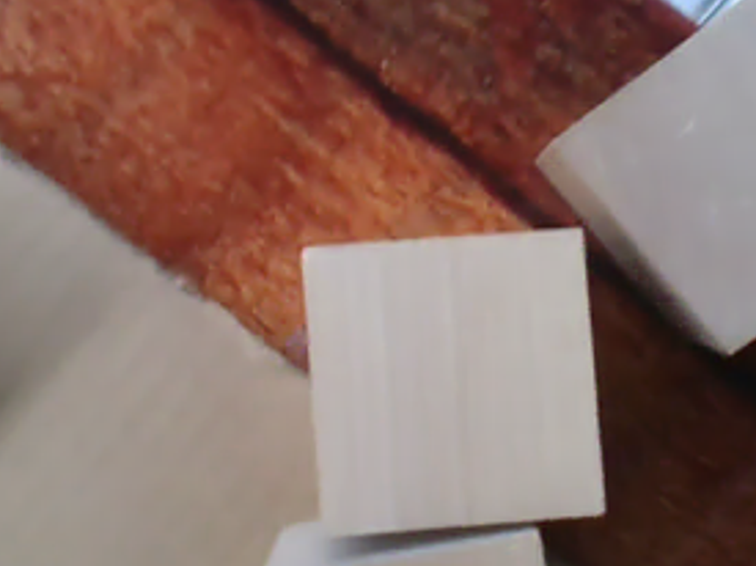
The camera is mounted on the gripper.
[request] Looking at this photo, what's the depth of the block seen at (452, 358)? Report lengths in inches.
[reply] Roughly 10.1 inches.
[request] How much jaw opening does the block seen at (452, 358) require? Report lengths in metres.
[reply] It measures about 0.058 metres.
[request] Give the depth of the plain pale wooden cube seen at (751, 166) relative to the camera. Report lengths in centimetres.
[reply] Roughly 25.5 centimetres from the viewpoint.
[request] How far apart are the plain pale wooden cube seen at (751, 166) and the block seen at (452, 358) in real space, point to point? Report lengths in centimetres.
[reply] Somewhere around 7.3 centimetres.
